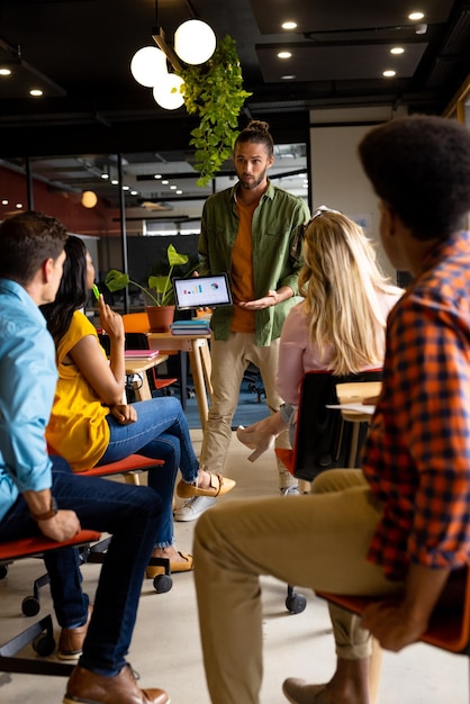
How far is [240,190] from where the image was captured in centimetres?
407

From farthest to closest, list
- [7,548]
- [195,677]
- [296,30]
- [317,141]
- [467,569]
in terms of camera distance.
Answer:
[317,141], [296,30], [195,677], [7,548], [467,569]

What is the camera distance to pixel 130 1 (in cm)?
675

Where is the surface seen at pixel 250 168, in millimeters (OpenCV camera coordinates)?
(74, -896, 3873)

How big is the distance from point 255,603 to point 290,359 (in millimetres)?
1233

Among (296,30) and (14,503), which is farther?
(296,30)

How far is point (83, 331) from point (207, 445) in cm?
152

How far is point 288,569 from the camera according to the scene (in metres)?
1.40

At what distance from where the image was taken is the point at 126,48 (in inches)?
316

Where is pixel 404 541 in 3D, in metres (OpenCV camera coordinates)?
(0.27, 0.30, 1.27)

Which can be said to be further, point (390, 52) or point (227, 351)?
point (390, 52)

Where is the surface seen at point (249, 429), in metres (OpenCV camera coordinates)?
(0.05, 0.27, 2.77)

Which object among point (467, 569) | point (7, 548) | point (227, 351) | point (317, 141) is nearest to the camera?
point (467, 569)

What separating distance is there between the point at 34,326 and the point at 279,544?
85cm

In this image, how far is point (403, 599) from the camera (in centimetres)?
130

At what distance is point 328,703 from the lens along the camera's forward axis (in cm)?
191

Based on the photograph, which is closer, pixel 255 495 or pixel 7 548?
pixel 7 548

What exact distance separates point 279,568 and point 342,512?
0.15m

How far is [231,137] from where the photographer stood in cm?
566

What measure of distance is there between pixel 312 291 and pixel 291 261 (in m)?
1.59

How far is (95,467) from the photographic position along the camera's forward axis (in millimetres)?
2789

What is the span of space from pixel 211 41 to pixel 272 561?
455 centimetres

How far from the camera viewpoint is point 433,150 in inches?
46.9
